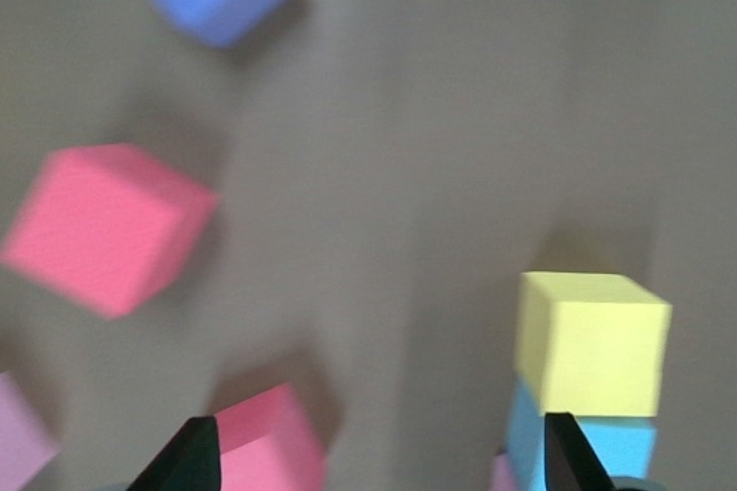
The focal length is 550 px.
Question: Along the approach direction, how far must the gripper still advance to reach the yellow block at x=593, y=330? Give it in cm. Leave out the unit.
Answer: 11.5

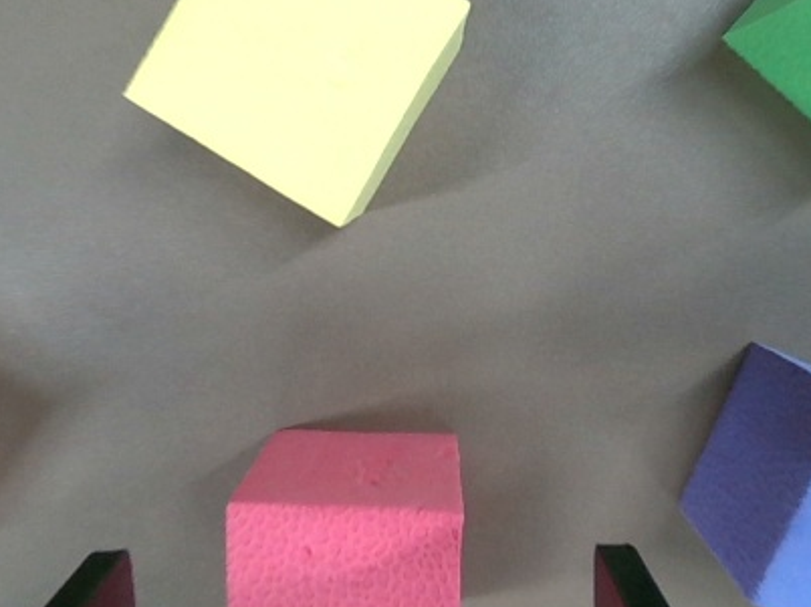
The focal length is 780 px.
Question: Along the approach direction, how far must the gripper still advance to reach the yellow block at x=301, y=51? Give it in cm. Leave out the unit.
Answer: 3.0

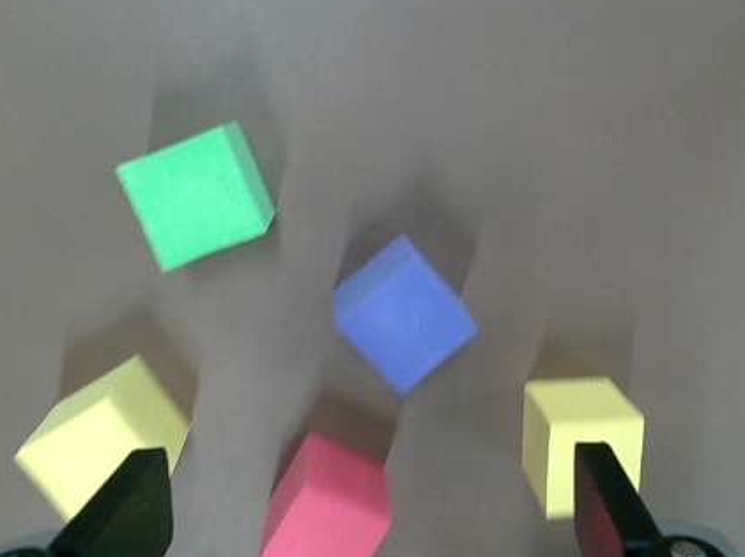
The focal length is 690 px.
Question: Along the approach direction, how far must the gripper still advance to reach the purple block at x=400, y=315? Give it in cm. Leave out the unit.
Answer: 22.5

